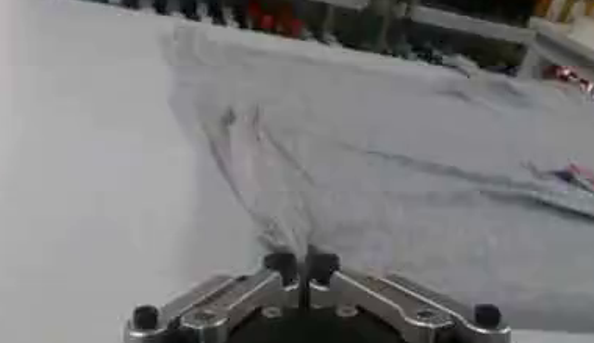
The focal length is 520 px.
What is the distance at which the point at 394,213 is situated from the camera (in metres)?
0.291

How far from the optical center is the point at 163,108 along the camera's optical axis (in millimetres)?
332

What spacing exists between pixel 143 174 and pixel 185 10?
1.149 meters

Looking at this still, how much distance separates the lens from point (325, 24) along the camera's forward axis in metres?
1.510

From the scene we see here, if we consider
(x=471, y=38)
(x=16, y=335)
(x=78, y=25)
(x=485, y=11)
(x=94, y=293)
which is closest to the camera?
(x=16, y=335)

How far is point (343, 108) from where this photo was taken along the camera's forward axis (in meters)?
0.421

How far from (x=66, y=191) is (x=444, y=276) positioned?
0.596 ft

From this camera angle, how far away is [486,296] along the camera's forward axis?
0.244m

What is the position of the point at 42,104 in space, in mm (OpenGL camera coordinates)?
(-151, 40, -296)

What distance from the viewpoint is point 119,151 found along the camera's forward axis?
277 millimetres

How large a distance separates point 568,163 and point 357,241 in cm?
28.5

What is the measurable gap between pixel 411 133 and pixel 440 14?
107.0 cm

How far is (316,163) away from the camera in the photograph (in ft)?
1.065

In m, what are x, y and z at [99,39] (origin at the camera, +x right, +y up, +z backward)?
(-0.160, 0.106, -0.402)

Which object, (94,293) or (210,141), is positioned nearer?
(94,293)

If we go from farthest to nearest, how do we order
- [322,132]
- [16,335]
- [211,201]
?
1. [322,132]
2. [211,201]
3. [16,335]

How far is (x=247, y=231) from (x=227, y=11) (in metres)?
1.210

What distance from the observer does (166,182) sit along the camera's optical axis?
0.264 m

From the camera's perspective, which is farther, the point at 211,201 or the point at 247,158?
the point at 247,158

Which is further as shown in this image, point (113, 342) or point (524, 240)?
point (524, 240)

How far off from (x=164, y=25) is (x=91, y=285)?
33.8 centimetres

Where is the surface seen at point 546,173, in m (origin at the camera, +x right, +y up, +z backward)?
(0.194, -0.001, -0.413)

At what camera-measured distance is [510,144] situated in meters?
0.455
